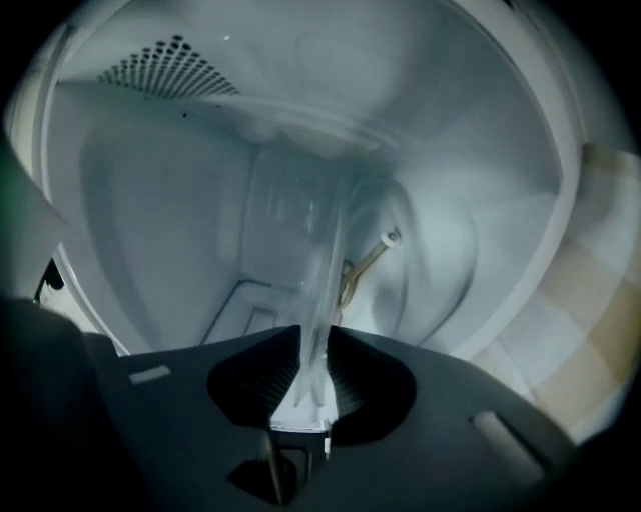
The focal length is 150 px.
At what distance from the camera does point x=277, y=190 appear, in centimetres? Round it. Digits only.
25

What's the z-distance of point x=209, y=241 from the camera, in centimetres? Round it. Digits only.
20

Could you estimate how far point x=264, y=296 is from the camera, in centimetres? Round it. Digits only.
33

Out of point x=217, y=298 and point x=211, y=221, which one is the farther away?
point x=217, y=298

